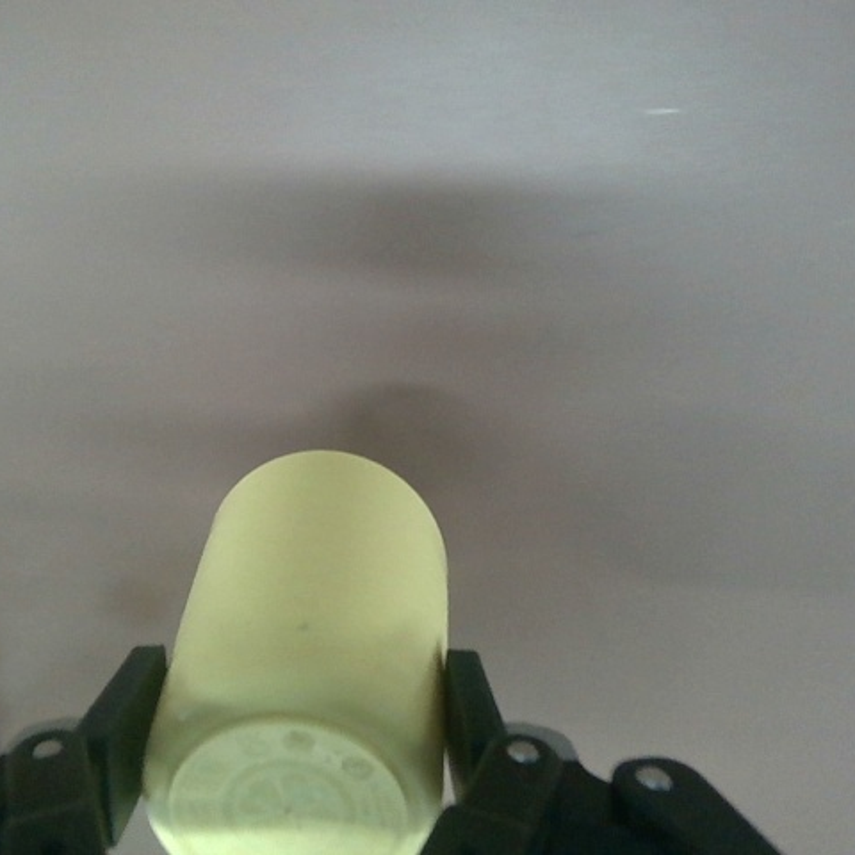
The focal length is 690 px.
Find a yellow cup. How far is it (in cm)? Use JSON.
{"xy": [298, 734], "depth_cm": 11.5}
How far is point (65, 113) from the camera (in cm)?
26.9
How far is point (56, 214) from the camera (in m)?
0.28
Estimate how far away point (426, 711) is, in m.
0.13
